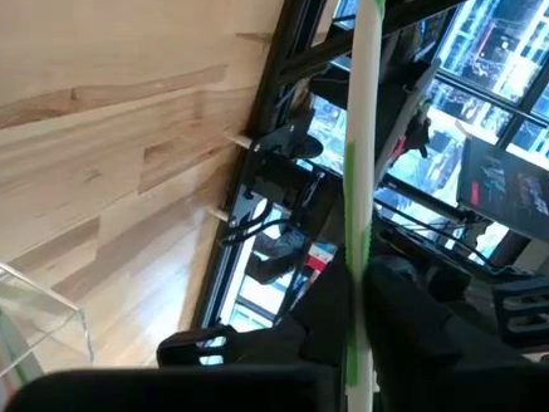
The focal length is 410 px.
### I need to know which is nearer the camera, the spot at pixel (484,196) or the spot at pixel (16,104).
spot at pixel (16,104)

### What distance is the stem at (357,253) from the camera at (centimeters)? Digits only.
9.6

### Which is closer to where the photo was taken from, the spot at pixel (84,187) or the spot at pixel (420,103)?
spot at pixel (84,187)

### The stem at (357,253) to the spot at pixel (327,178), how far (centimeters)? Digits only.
39.9

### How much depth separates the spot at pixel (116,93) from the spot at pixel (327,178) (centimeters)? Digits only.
22.2

